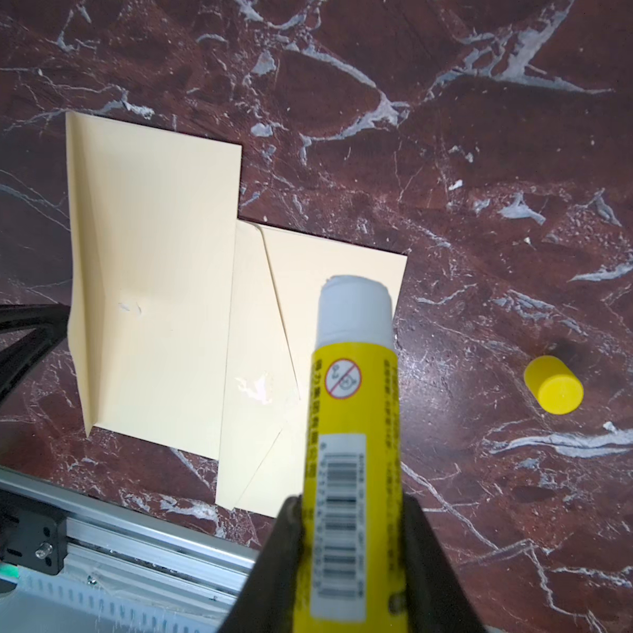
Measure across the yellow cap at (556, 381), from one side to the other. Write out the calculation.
True size ≈ 2.5 cm
Edge pixels: (536, 399), (570, 371)
Size in pixels = √((570 - 536)² + (399 - 371)²) = 44 px
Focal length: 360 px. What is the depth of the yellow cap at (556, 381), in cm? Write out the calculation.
Distance from the camera = focal length · true size / size in pixels = 360 · 2.5 / 44 = 20.5 cm
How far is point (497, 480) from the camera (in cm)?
26.0
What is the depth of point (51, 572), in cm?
33.9
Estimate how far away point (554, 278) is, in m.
0.214
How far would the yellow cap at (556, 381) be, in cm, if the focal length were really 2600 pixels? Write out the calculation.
Distance from the camera = focal length · true size / size in pixels = 2600 · 2.5 / 44 = 147.7 cm
